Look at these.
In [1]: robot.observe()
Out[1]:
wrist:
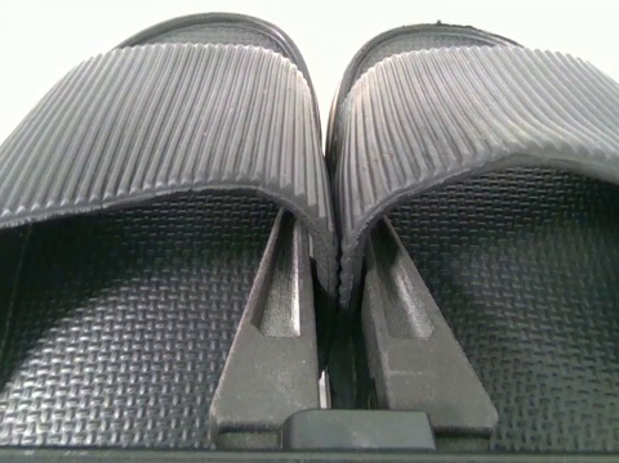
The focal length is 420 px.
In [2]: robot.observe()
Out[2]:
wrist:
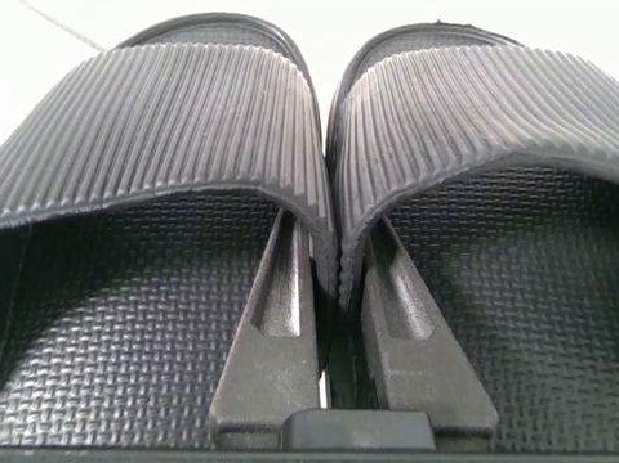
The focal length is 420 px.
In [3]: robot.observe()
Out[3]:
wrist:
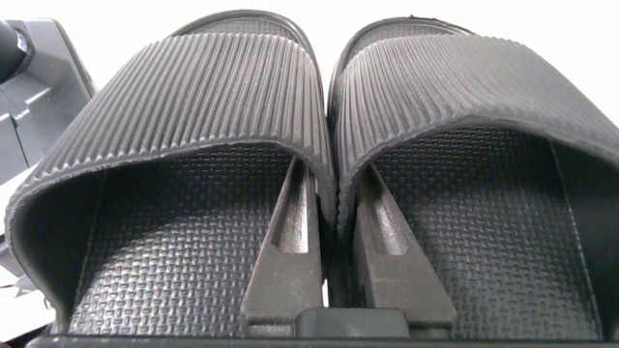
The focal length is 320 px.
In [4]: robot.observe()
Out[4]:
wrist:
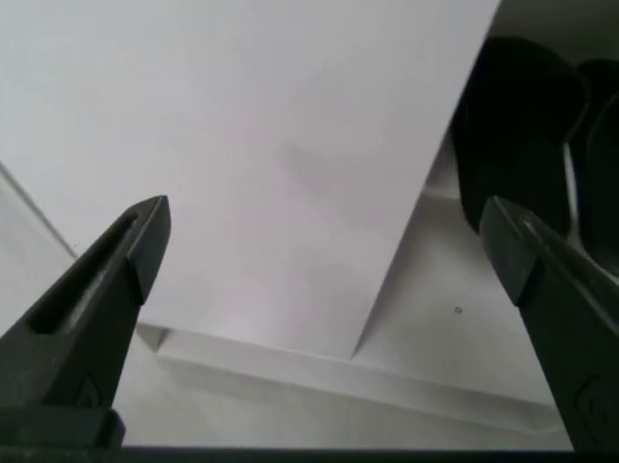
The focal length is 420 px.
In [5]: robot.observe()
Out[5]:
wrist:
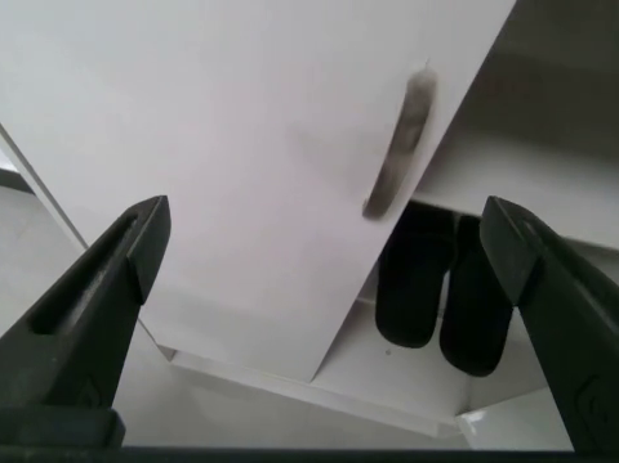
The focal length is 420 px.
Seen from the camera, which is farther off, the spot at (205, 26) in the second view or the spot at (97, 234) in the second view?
the spot at (205, 26) in the second view

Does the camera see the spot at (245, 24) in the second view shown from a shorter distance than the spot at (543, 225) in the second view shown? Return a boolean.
false

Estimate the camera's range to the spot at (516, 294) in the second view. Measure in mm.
~113 millimetres

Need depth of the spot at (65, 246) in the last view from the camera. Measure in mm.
~821 millimetres

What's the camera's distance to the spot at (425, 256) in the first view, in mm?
~116 millimetres

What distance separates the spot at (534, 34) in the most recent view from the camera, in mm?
~398 millimetres

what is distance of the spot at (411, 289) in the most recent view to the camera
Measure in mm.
~511 millimetres

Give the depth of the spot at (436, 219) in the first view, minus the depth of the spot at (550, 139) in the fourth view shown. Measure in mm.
-184 millimetres

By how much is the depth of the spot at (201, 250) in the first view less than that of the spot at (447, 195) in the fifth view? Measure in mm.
231 millimetres

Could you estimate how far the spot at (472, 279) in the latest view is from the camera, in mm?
~492 millimetres

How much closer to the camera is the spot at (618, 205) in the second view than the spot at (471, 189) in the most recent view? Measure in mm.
230 millimetres

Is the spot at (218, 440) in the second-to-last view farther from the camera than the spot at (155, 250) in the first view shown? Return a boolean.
true

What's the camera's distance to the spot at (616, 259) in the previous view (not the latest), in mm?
~265 millimetres

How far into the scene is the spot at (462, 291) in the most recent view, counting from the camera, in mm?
~499 millimetres

